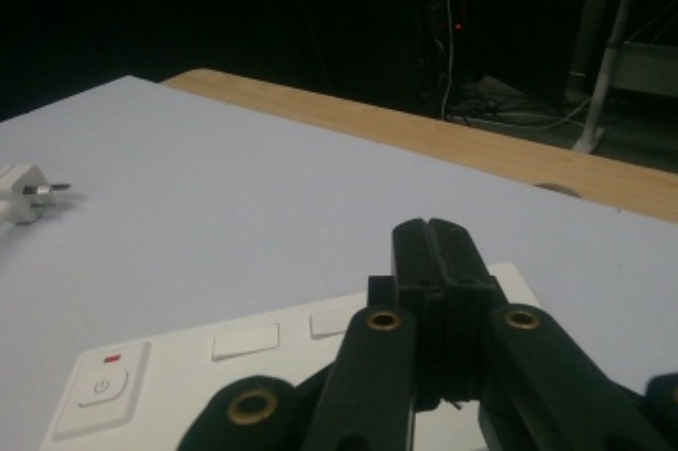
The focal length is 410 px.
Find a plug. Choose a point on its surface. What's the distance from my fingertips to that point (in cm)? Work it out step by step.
Where the fingertips would meet: pixel (413, 250), depth ≈ 11.2 cm
Plug: pixel (21, 191), depth ≈ 29.6 cm
Forward = object depth − fingertip depth = 29.6 − 11.2 = 18.4 cm
Right of the fingertips ≈ -26.9 cm
Down from the fingertips ≈ -3.2 cm
Total distance = √(forward² + right² + down²) = √(18.4² + (-26.9)² + (-3.2)²) = 32.7 cm
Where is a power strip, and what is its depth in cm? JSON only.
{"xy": [144, 382], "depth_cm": 17.5}
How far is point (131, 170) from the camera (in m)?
0.358
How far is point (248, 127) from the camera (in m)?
0.409
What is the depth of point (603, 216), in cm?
27.8
